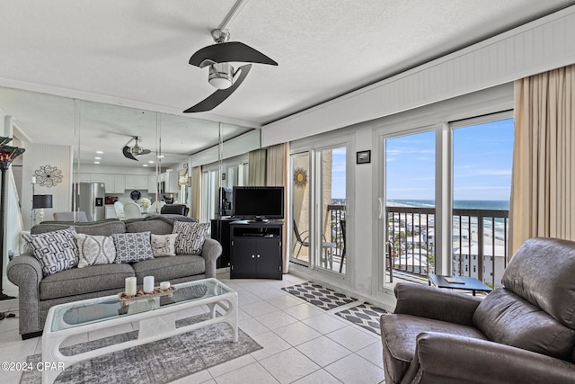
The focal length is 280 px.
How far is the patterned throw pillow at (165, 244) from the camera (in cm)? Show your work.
Edge pixels: (150, 236), (177, 236)
Actual size ≈ 34.2 cm
Size in pixels = 177 - 150 = 27 px
Depth = focal length · actual size / size in pixels = 280 · 34.2 / 27 = 354.7 cm
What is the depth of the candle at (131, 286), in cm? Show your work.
Edge pixels: (130, 276), (130, 296)
Actual size ≈ 16.6 cm
Size in pixels = 296 - 276 = 20 px
Depth = focal length · actual size / size in pixels = 280 · 16.6 / 20 = 232.4 cm
